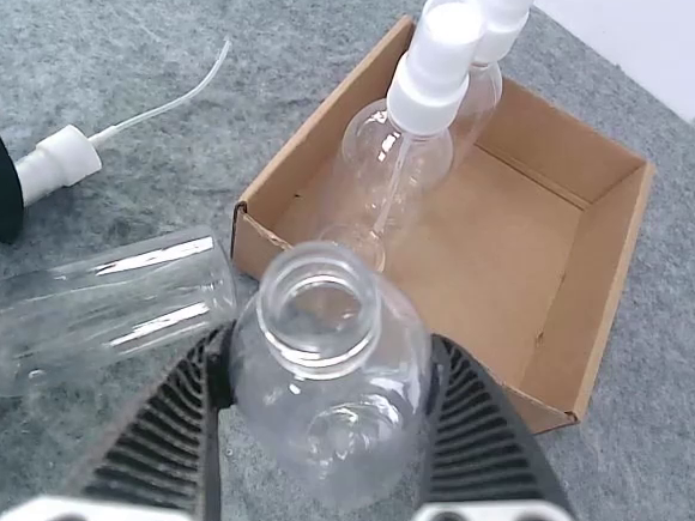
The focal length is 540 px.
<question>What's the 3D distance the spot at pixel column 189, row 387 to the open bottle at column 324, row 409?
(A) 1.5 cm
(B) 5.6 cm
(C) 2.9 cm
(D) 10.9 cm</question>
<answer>C</answer>
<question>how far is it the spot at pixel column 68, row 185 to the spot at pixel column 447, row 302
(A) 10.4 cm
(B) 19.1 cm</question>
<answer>B</answer>
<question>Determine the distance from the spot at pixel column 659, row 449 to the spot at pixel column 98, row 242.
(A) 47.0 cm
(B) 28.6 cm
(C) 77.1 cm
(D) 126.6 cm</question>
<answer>B</answer>
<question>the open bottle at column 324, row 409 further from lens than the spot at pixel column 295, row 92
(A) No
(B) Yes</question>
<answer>A</answer>
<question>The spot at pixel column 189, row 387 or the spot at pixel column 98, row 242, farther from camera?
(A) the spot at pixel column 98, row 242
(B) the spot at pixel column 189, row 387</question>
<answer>A</answer>
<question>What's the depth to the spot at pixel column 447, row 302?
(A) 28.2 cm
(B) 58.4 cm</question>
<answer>A</answer>
